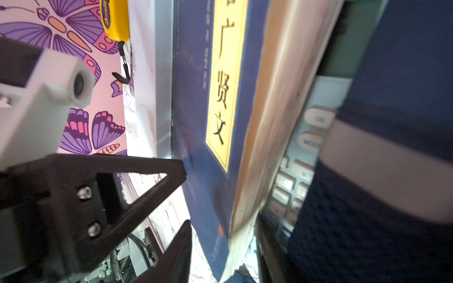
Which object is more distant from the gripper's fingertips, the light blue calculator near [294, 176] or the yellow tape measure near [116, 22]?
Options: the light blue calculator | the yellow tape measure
the yellow tape measure
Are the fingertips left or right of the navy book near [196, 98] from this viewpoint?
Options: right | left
right
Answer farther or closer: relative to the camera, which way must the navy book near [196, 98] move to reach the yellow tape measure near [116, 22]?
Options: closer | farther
farther
